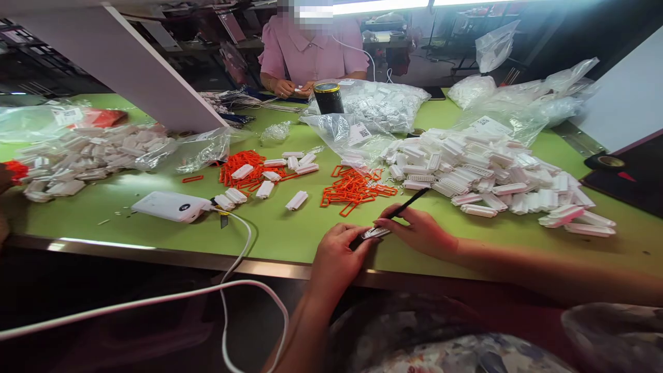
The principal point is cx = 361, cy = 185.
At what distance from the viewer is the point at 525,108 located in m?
0.49

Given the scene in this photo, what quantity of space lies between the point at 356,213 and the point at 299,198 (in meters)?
0.12

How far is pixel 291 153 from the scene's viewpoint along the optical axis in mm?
460

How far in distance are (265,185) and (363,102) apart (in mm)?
406

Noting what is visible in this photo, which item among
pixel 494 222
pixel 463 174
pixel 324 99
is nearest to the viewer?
pixel 494 222

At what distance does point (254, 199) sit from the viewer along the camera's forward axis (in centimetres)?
38.0

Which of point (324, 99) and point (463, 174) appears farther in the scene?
point (324, 99)

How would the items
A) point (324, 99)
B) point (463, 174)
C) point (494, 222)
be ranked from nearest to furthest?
point (494, 222) → point (463, 174) → point (324, 99)

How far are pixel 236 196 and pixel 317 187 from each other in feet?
0.57

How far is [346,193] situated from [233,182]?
291mm

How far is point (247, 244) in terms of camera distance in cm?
30.3

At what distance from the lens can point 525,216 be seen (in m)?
0.32

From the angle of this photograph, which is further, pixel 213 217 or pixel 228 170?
pixel 228 170

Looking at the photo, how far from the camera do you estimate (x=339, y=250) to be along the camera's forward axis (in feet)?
0.78

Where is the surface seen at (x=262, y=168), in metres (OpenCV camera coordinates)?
(-0.259, -0.060, 0.442)

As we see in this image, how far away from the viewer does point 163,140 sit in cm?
53.9

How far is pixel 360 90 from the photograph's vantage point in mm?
567

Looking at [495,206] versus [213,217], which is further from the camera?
[213,217]

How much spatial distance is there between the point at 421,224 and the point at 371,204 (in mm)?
134

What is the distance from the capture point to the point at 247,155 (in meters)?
0.47

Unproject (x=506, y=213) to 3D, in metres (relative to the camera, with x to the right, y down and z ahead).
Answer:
(0.280, 0.071, 0.324)

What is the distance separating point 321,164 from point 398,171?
0.666ft

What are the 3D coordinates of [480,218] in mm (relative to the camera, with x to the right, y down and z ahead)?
(228, 82, 322)
